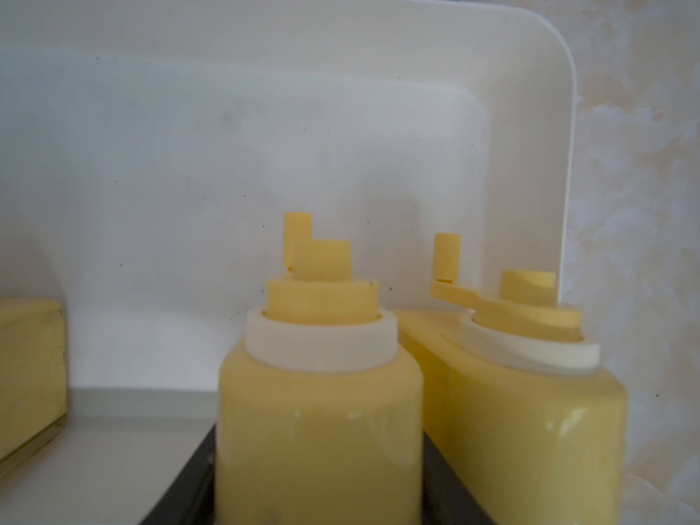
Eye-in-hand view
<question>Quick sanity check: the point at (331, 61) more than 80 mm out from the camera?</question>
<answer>Yes</answer>
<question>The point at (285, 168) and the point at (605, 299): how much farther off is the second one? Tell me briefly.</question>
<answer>36 mm.</answer>
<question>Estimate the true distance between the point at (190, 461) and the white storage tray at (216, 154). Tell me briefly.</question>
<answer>Around 117 mm.</answer>
